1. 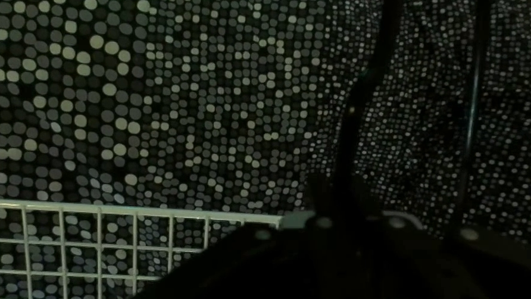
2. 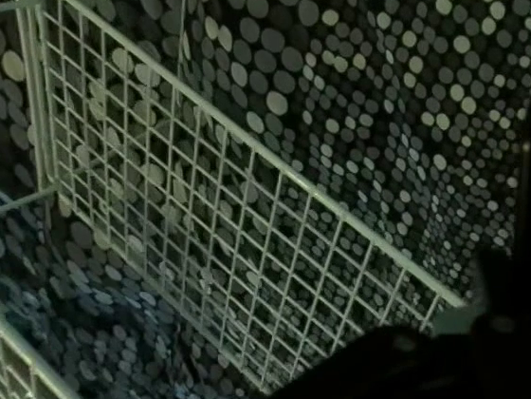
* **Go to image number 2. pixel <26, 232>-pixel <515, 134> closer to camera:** pixel <515, 134>
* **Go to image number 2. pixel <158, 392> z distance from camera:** 1249 mm
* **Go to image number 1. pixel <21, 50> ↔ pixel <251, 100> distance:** 240 mm
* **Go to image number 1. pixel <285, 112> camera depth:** 471 mm
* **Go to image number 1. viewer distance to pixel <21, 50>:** 439 mm
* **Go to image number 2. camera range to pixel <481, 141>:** 521 mm
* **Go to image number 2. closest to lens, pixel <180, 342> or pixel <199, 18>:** pixel <199, 18>
